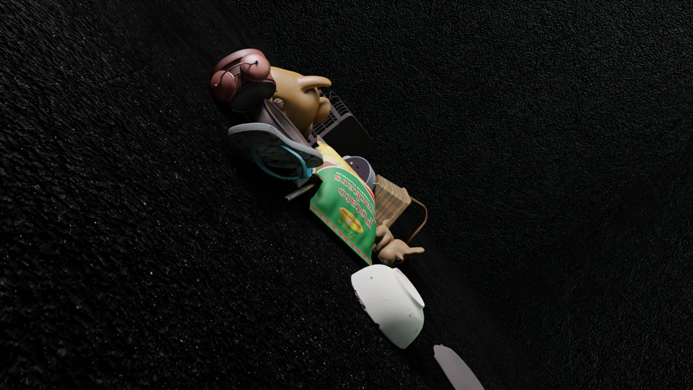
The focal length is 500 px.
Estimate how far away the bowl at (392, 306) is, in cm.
85.5
